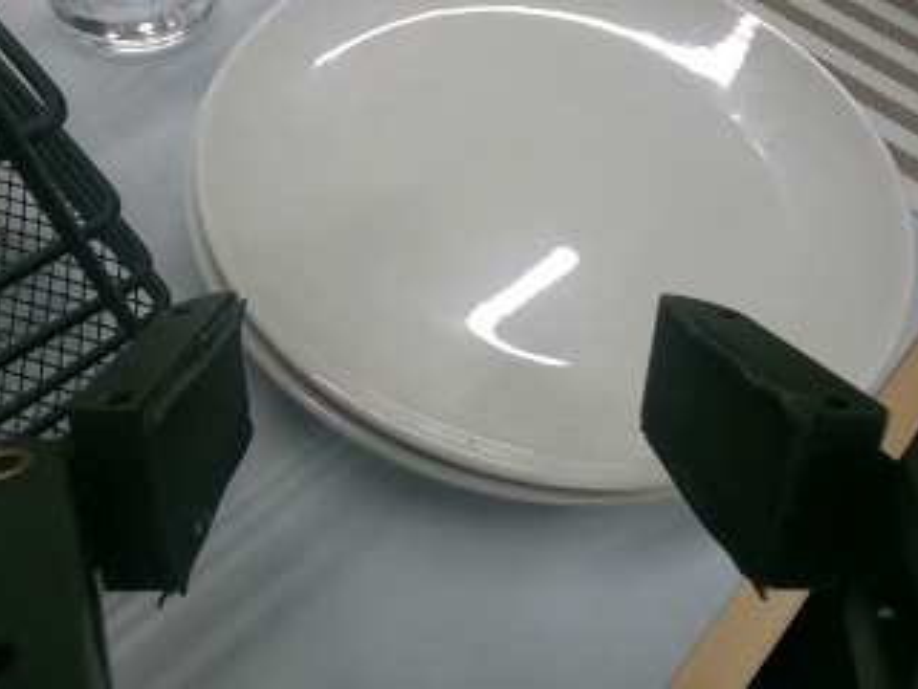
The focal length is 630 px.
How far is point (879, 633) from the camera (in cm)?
6.4
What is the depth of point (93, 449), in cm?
6.8
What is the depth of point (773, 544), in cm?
7.4
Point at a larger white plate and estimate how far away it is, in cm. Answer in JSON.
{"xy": [546, 188], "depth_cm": 19.7}
